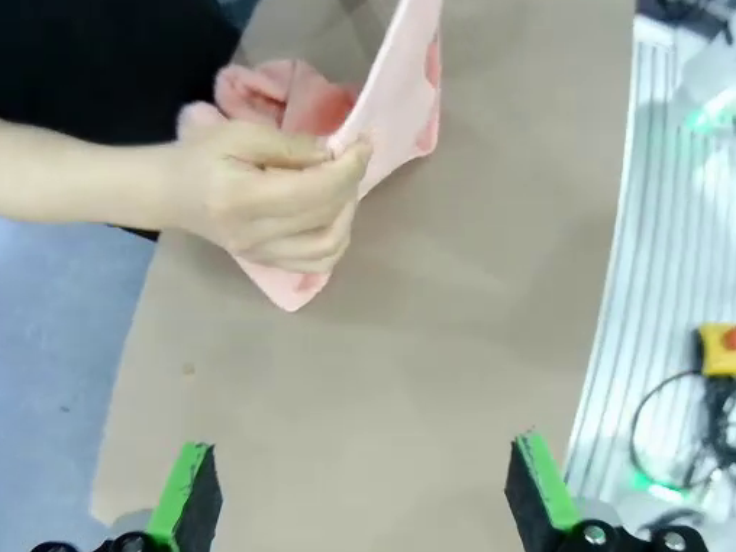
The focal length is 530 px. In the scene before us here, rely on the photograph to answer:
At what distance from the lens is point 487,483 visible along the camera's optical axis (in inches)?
23.63

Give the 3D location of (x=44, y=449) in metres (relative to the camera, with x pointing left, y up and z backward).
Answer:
(1.141, -0.595, -1.531)

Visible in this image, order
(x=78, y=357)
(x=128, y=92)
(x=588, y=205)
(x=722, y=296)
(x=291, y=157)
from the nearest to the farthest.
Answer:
(x=291, y=157) < (x=128, y=92) < (x=588, y=205) < (x=722, y=296) < (x=78, y=357)

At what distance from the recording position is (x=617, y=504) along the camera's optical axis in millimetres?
695

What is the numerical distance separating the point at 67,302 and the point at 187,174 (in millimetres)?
1616

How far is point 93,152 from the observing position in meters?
0.351

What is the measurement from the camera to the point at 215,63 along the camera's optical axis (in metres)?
0.727

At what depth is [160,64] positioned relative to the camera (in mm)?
610

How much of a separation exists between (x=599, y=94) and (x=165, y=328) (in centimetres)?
70.0

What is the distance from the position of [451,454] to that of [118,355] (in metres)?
1.329

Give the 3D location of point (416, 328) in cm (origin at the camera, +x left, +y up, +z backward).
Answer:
(-6.0, -6.4, -64.5)

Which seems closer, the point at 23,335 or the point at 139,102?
the point at 139,102

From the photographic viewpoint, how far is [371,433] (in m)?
0.623

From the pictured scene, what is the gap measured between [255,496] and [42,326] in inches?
56.30

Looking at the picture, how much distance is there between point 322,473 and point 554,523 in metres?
0.550

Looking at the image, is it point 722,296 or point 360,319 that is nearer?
point 360,319

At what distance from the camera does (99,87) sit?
0.534 m

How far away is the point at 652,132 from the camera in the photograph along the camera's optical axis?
0.826 metres

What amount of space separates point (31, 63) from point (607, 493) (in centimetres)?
94.9

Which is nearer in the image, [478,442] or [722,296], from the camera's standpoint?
[478,442]

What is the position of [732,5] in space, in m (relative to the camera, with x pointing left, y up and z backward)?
(-1.643, 1.258, -1.747)

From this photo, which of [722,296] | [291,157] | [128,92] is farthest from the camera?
[722,296]

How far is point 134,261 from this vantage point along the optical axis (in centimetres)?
163.1
